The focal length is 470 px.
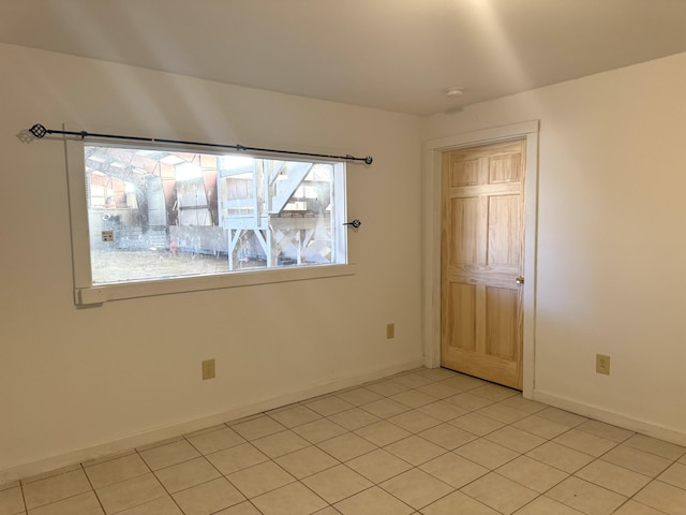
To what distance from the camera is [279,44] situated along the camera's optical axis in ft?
7.65

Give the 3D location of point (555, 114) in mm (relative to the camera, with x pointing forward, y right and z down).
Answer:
(3113, 1419, -954)

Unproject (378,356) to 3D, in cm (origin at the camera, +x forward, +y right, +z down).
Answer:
(388, 30, 82)

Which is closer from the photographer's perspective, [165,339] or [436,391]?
[165,339]

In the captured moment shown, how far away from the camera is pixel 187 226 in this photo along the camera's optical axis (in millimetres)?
2990

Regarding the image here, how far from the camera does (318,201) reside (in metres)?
3.61

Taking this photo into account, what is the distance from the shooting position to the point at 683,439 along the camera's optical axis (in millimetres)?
2646

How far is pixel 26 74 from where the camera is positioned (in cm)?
234

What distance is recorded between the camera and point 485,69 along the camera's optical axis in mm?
2777

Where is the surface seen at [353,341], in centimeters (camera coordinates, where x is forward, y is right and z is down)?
(371, 8, 67)

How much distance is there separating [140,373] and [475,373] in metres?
2.54

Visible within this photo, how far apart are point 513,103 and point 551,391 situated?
2.05m

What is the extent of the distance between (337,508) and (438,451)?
76cm

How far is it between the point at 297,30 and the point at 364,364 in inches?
100

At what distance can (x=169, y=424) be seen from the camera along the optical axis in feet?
9.33

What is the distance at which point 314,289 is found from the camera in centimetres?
347

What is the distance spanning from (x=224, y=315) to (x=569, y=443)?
2.22m

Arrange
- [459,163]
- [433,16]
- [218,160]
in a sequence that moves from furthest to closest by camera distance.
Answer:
[459,163] > [218,160] > [433,16]

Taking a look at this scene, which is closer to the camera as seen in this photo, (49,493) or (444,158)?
(49,493)

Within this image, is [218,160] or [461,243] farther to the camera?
[461,243]

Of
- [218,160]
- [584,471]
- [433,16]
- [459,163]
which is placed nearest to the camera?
[433,16]

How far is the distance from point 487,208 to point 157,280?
246 cm

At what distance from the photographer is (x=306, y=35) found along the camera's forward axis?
2.22 m
